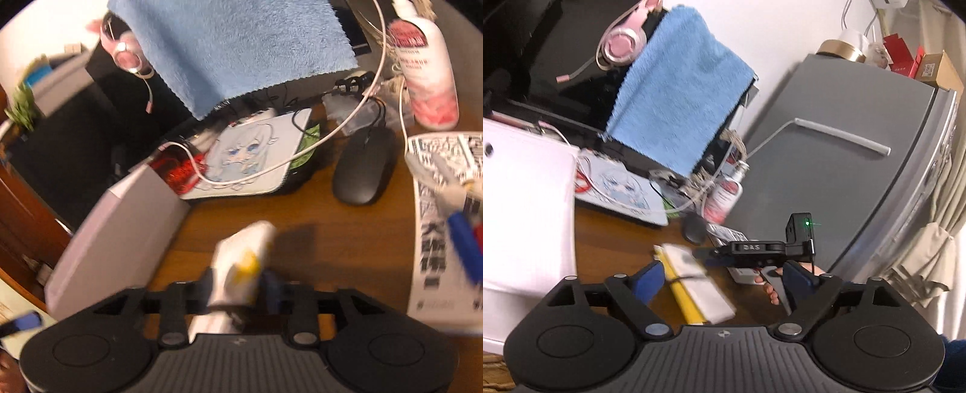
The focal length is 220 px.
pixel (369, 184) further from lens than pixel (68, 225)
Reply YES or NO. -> NO
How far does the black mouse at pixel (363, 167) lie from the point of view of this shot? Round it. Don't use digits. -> twenty centimetres
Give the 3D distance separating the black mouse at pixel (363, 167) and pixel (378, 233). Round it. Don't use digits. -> seven centimetres
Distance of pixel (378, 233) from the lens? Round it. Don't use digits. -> seventeen centimetres
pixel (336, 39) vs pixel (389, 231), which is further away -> pixel (336, 39)
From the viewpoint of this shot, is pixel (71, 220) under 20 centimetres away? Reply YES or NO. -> NO
